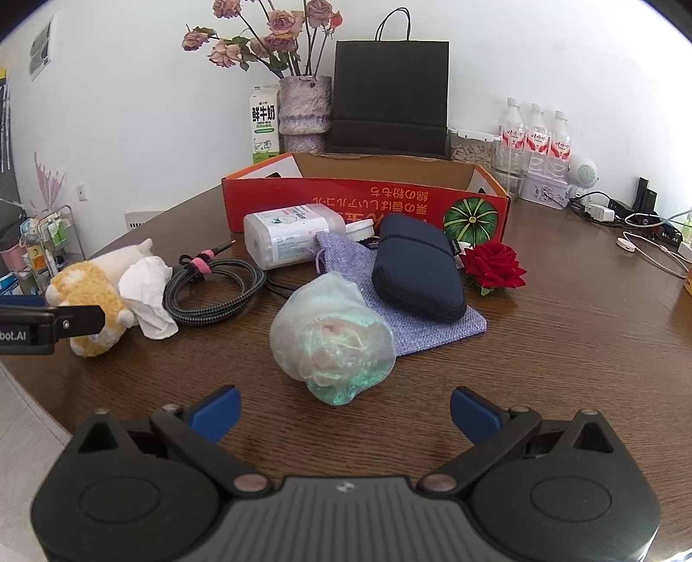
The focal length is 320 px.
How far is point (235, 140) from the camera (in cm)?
81.5
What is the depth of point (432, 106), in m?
0.547
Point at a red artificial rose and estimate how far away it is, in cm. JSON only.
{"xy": [491, 264], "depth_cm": 25.2}
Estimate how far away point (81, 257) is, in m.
1.322
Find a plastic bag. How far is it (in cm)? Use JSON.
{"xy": [328, 340], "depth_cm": 14.7}
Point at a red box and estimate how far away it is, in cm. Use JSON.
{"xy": [361, 186], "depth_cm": 31.3}
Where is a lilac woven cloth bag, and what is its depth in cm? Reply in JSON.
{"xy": [344, 256], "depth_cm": 27.0}
